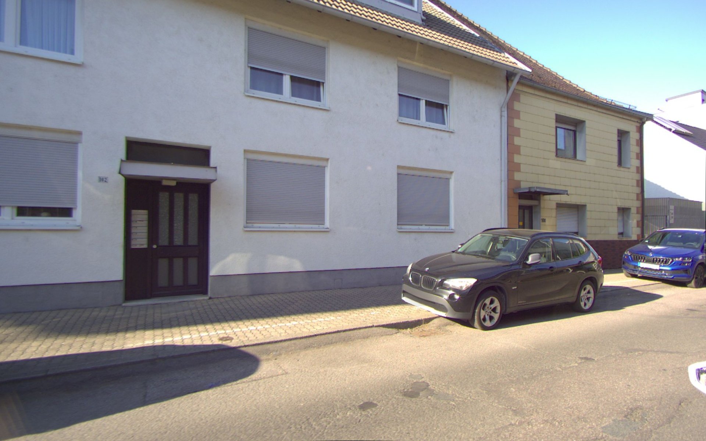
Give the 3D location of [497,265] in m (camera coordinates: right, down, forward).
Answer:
(2.46, 0.70, 6.26)

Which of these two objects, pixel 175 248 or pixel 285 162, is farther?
pixel 285 162

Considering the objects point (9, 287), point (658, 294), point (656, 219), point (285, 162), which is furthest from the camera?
point (656, 219)

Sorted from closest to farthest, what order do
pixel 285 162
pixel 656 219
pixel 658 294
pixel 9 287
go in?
pixel 9 287
pixel 285 162
pixel 658 294
pixel 656 219

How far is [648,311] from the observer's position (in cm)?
714

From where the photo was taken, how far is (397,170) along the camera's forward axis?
31.4 feet

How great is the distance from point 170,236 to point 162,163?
2.35 metres

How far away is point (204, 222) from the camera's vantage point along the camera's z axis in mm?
7479

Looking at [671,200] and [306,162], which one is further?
[671,200]

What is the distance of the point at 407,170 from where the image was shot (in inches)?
380

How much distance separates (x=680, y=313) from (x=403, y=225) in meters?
5.91

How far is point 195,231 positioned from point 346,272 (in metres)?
3.44

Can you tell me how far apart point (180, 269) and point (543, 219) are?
1116cm

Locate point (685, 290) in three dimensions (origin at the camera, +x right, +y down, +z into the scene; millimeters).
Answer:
(8954, 1769, 9819)

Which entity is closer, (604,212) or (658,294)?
(658,294)

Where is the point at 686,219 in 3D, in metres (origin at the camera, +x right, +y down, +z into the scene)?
(16.73, -0.18, 18.32)

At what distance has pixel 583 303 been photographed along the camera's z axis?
7224 mm

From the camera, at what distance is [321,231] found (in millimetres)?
8530

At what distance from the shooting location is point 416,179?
9.85 m

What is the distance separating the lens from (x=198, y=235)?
748 cm

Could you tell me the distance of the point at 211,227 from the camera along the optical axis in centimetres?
726

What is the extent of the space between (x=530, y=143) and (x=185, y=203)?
10.6 meters

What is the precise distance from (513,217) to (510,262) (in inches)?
172
